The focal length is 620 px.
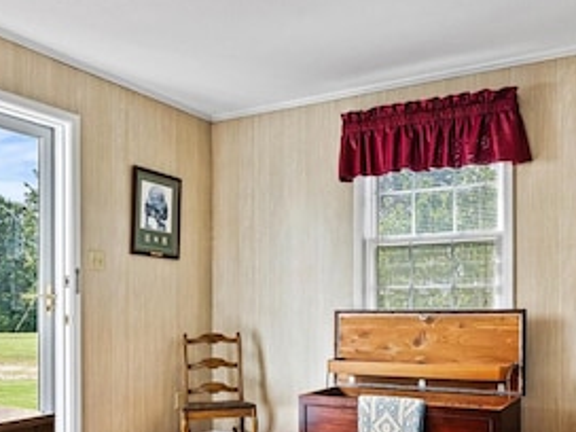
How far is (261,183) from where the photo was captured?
4.66 m

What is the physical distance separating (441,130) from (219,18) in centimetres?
145

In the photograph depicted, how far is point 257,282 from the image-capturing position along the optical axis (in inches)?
181

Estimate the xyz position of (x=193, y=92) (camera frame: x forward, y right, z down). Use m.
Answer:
(4.46, -0.61, -0.81)

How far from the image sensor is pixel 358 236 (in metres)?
4.16

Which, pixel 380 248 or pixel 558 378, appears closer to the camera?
pixel 558 378

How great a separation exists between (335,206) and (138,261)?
53.9 inches

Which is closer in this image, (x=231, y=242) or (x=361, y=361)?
(x=361, y=361)

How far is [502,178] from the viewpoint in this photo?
3708mm

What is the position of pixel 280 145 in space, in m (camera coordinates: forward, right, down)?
(4.61, -0.03, -0.48)

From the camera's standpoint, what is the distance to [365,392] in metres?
3.80

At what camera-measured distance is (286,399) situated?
4340 millimetres

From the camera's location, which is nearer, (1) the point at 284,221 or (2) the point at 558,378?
(2) the point at 558,378

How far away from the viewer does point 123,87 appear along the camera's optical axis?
14.1 ft

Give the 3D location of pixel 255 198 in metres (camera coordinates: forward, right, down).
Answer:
(4.68, -0.22, -0.11)

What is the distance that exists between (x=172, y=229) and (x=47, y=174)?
3.09 feet

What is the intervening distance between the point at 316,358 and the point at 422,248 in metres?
1.06

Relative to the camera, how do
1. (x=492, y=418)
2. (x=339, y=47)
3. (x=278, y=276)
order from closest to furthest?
(x=492, y=418) < (x=339, y=47) < (x=278, y=276)

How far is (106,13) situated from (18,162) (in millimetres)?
1050

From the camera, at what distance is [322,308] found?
4262mm

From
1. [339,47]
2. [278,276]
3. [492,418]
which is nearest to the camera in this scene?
[492,418]

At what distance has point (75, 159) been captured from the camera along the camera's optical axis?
3.90 m

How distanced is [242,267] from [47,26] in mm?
1996
